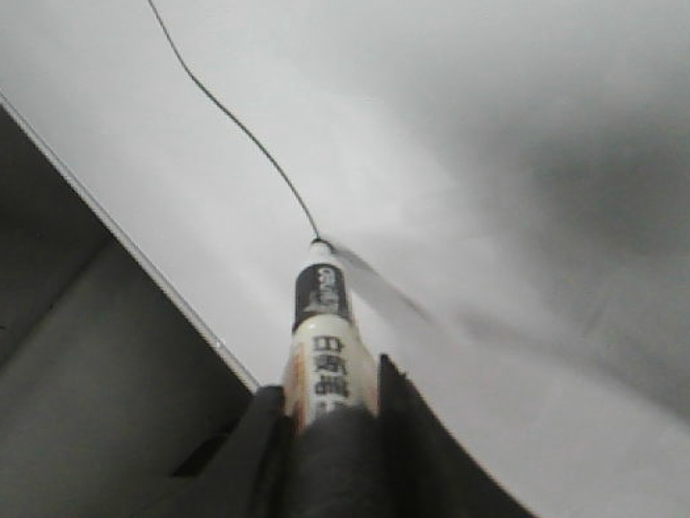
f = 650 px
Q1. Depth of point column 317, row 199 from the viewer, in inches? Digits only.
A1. 7.6

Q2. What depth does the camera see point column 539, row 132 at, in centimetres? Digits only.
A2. 11.8

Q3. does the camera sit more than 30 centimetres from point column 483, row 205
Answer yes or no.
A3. No.

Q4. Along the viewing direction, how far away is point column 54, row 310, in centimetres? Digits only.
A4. 132.9

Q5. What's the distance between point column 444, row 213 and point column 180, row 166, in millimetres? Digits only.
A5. 156

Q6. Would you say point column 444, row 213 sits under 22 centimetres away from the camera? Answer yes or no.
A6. Yes.

